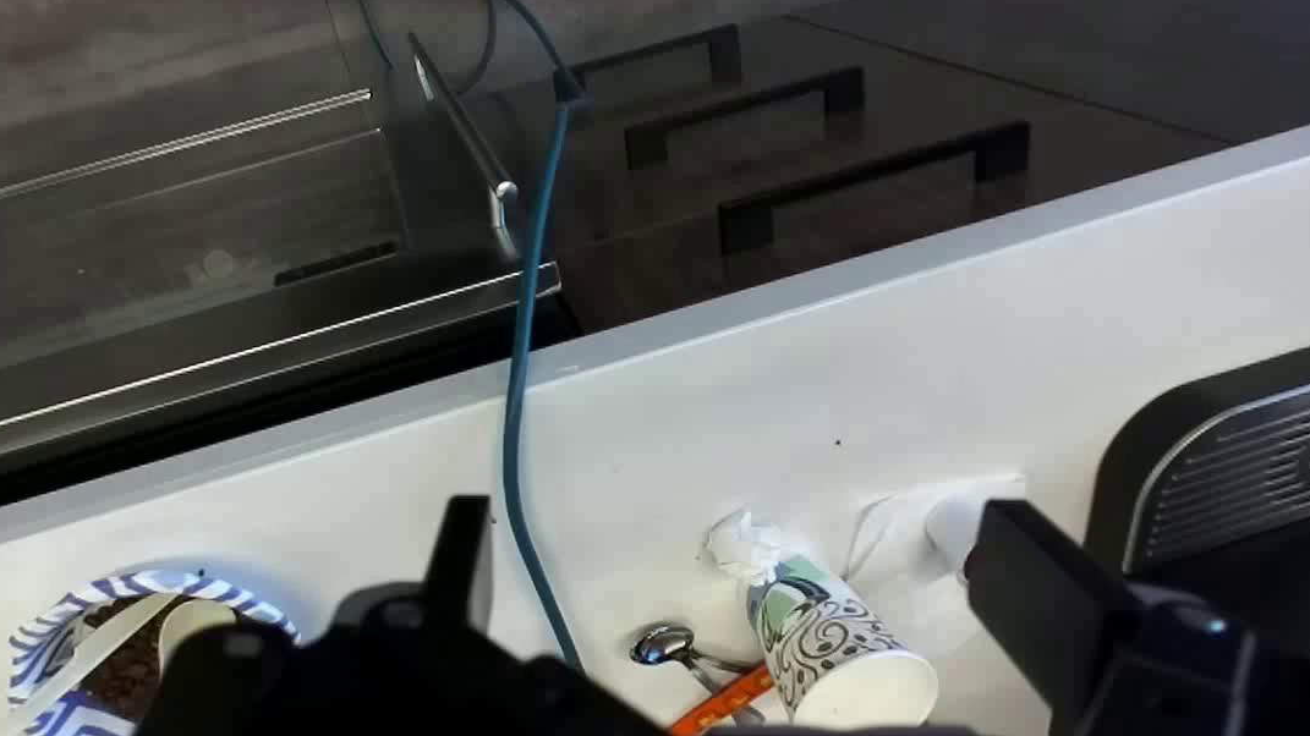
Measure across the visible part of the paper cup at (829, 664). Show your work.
True size ≈ 7.3 cm
Edges: (786, 710), (876, 616)
Size in the image = √((876 − 786)² + (710 − 616)²) = 130 px
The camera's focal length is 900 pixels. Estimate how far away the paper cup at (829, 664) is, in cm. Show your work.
Depth = focal length × true size / size in the image = 900 × 7.3 / 130 = 50.5 cm
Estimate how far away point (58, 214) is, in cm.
87.4
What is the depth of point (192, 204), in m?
0.80
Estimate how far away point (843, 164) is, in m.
0.60
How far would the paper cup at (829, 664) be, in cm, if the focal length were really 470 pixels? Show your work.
Depth = focal length × true size / size in the image = 470 × 7.3 / 130 = 26.4 cm
